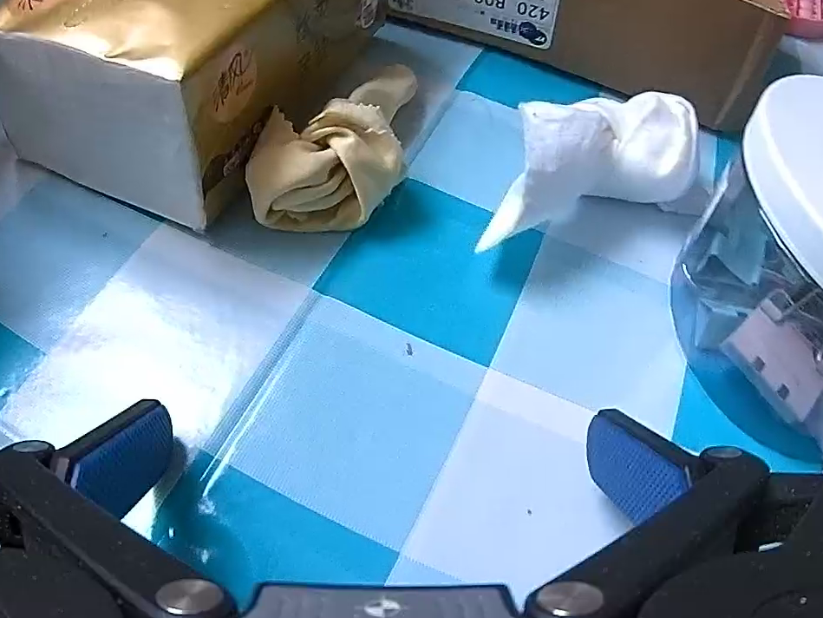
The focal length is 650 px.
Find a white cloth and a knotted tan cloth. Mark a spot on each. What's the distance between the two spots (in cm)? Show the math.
White cloth: at (613, 147), depth ≈ 19.7 cm
Knotted tan cloth: at (331, 161), depth ≈ 18.4 cm
Difference across the image ≈ 8.9 cm
Depth difference = 19.7 - 18.4 = 1.3 cm
Straight-line distance = √(difference across the image² + depth difference²) = √(8.9² + 1.3²) = 9.0 cm
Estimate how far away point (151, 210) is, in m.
0.20
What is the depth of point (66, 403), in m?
0.16
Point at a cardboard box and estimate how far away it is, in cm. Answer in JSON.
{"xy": [622, 4], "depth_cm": 22.7}
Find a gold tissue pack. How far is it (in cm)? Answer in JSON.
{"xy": [179, 30], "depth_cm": 16.3}
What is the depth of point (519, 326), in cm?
18.3
